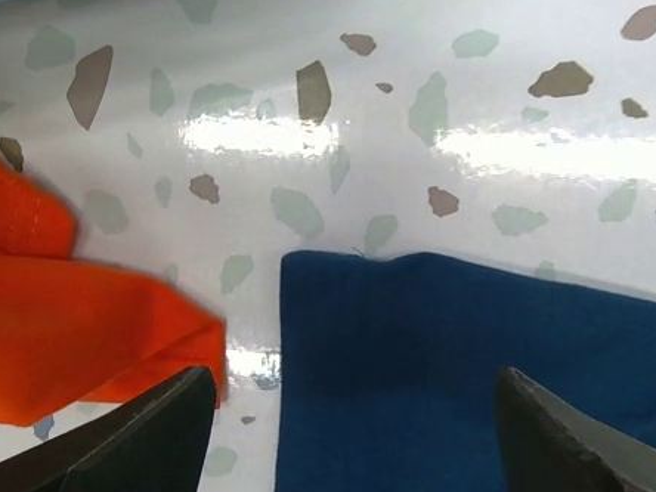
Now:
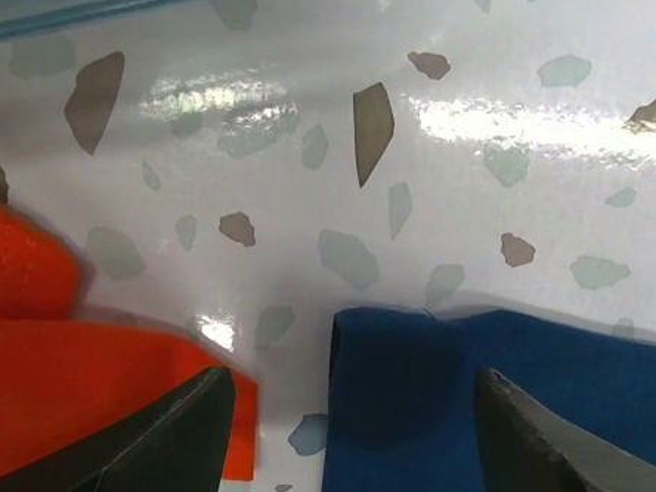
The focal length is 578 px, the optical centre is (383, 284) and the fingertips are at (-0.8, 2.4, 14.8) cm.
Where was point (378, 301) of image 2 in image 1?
[324, 248]
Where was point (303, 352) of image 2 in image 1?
[261, 293]
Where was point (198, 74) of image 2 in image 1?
[171, 61]
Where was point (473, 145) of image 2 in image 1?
[399, 111]
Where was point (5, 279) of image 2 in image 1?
[16, 229]
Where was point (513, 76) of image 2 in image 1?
[430, 50]
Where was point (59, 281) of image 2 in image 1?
[61, 233]
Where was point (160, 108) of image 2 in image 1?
[141, 90]
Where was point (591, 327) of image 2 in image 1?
[515, 269]
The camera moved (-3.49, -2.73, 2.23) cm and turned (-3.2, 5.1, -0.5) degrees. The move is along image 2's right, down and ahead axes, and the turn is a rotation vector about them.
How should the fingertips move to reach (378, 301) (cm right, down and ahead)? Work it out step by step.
Match in image 1: (324, 248)
Lens distortion: small
Corrected for the turn = (324, 248) rotated by (3.2, -5.1, 0.5) degrees = (271, 214)
Shift in x = 271 − 378 = -107 px
Pixels from centre = 271 − 383 = -112 px
Depth = (focal length × move right − pixels from centre × move ahead) / shift = (578 × (-3.49) − (-112) × 2.23) / (-107) = (-2017.22 − (-249.76)) / (-107) = -1767.46 / (-107) = 16.5 cm
Right of the camera = (x − centre x) × depth / focal length = (378 − 383) × 16.5 / 578 = -0.1 cm
Down from the camera = (y − centre y) × depth / focal length = (301 − 284) × 16.5 / 578 = 0.5 cm
Offset = (right, down, depth) − fingertips = (-0.1, 0.5, 16.5) − (-0.8, 2.4, 14.8) = (0.7, -1.9, 1.7) cm
Is that point where the fingertips would close? no
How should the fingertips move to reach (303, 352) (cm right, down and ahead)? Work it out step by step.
Match in image 1: (261, 293)
Lens distortion: small
Corrected for the turn = (261, 293) rotated by (3.2, -5.1, 0.5) degrees = (206, 259)
Shift in x = 206 − 303 = -97 px
Pixels from centre = 206 − 383 = -177 px
Depth = (focal length × move right − pixels from centre × move ahead) / shift = (578 × (-3.49) − (-177) × 2.23) / (-97) = (-2017.22 − (-394.71)) / (-97) = -1622.51 / (-97) = 16.7 cm
Right of the camera = (x − centre x) × depth / focal length = (303 − 383) × 16.7 / 578 = -2.3 cm
Down from the camera = (y − centre y) × depth / focal length = (352 − 284) × 16.7 / 578 = 2.0 cm
Offset = (right, down, depth) − fingertips = (-2.3, 2.0, 16.7) − (-0.8, 2.4, 14.8) = (-1.5, -0.4, 1.9) cm
Is that point where the fingertips would close? no
